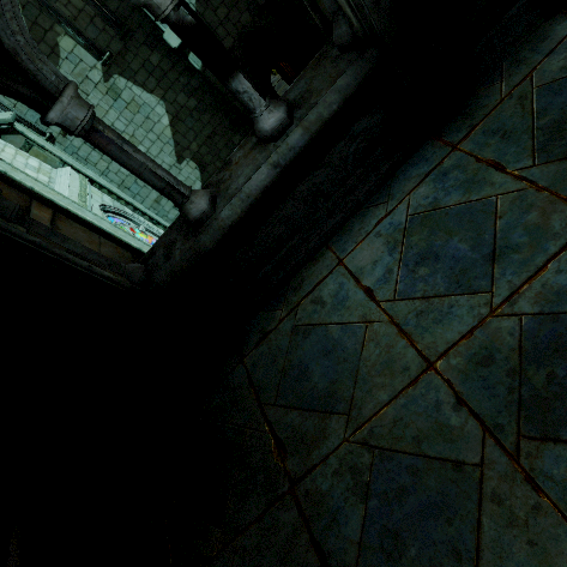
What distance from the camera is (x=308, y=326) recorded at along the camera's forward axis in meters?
3.41

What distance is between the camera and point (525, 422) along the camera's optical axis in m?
1.96

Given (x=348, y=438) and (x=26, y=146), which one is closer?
(x=348, y=438)

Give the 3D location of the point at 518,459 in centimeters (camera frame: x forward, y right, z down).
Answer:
(190, 127, 96)

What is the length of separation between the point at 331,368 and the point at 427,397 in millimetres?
842

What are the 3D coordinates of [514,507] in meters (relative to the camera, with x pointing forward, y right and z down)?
(1.82, 1.21, 1.17)

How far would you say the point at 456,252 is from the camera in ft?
9.06

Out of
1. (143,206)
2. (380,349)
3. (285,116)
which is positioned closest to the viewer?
(380,349)

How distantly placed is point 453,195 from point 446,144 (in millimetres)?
602

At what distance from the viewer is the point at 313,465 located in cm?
272

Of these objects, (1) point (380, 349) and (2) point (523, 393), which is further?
(1) point (380, 349)

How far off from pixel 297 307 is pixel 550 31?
3.15 metres

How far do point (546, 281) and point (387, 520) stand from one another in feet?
5.82

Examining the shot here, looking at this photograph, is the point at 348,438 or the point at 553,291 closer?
the point at 553,291

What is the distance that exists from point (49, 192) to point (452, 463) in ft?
36.3

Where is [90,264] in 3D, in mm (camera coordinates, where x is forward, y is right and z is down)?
(3256, -1527, -137)

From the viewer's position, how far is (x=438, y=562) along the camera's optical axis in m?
1.93

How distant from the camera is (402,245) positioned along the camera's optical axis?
313 cm

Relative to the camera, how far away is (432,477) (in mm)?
2149

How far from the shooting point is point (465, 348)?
7.81 feet

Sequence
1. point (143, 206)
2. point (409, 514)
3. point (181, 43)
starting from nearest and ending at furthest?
point (409, 514)
point (181, 43)
point (143, 206)

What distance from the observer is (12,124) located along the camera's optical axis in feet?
38.7

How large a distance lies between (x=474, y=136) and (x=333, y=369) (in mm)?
2268
